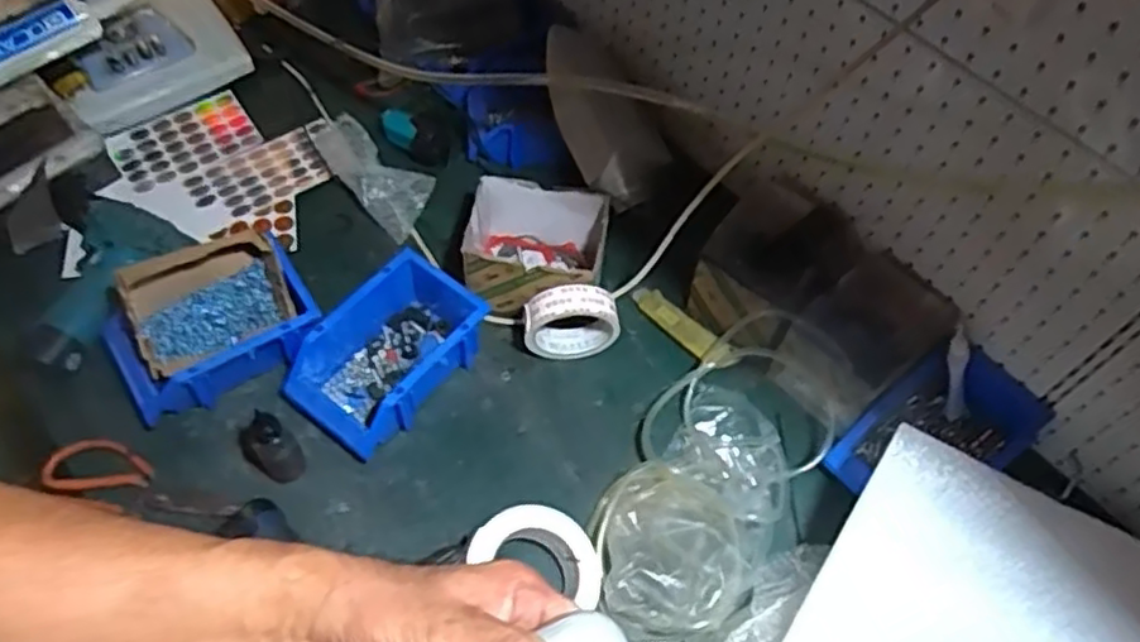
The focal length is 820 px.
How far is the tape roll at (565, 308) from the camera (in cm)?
82.5
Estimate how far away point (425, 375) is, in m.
0.76
